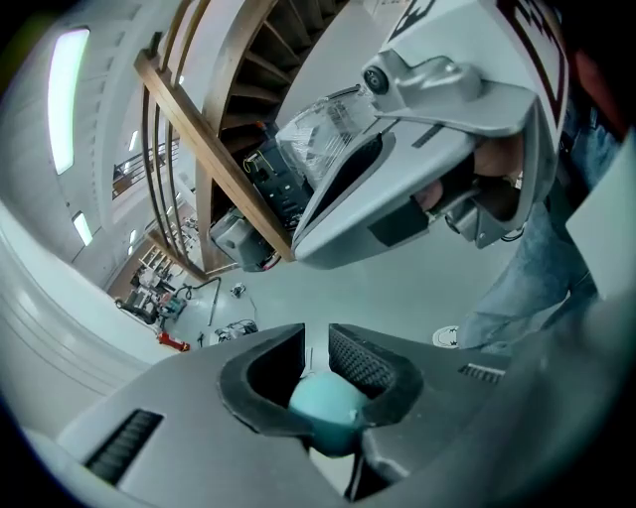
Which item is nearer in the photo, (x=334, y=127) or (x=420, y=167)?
(x=420, y=167)

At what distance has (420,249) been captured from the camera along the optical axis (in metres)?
1.036

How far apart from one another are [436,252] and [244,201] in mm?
1560

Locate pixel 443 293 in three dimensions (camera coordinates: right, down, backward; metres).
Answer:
(0.786, 0.253, -0.770)

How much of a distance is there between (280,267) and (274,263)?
0.369 feet

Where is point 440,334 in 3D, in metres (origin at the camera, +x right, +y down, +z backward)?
(0.684, 0.460, -0.644)

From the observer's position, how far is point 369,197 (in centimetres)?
7.4

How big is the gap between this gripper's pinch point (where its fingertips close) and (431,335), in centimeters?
94.3

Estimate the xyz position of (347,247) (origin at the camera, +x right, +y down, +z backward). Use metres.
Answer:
(0.019, -0.004, -0.096)

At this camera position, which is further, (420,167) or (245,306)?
(245,306)

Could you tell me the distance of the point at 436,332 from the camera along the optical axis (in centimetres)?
66.1

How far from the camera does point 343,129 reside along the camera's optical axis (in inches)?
31.78

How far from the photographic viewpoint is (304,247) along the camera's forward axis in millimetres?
108

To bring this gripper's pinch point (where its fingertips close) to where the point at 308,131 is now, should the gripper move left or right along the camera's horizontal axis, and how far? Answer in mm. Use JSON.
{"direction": "left", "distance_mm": 74}

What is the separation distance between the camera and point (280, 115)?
66.82 inches

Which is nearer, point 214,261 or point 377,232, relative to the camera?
point 377,232

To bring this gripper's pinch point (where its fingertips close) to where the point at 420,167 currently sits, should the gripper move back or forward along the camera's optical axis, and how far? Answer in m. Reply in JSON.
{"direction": "back", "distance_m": 0.056}

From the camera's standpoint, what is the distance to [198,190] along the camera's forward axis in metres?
1.233

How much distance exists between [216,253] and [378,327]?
2.328 metres

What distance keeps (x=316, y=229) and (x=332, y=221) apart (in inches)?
0.56

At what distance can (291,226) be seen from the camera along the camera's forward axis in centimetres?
205.8

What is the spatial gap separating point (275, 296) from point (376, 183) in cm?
151.8

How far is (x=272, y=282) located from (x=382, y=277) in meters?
1.122

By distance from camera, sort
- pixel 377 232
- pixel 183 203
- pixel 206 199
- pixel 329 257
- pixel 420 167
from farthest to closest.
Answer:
1. pixel 183 203
2. pixel 206 199
3. pixel 329 257
4. pixel 377 232
5. pixel 420 167

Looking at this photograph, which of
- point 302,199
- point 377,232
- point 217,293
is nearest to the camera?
point 377,232

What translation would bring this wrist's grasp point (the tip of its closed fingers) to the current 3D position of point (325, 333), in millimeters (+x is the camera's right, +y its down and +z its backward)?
(39, 516, -872)

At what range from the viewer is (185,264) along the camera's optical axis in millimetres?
2180
